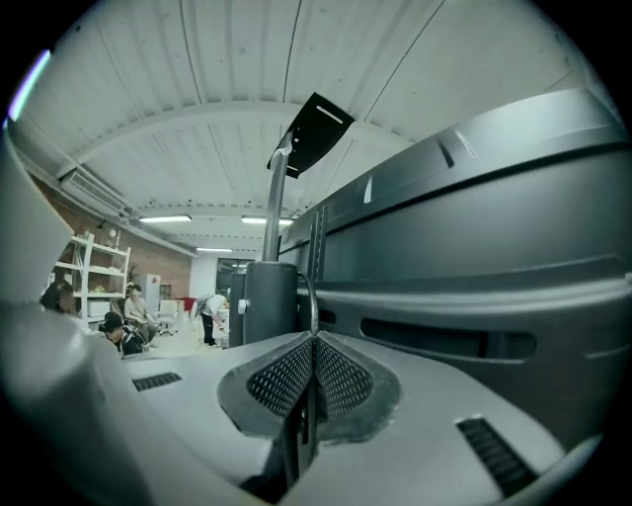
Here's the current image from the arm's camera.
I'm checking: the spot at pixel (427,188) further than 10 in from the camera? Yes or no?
no
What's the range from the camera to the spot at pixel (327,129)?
10.8 in
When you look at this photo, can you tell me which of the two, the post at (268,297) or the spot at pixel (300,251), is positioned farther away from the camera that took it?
the spot at pixel (300,251)
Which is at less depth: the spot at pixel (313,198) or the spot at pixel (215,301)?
the spot at pixel (313,198)
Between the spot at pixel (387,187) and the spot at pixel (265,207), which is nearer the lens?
the spot at pixel (387,187)
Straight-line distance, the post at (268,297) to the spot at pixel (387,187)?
8.4 in
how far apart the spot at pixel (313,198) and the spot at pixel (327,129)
88.3 in
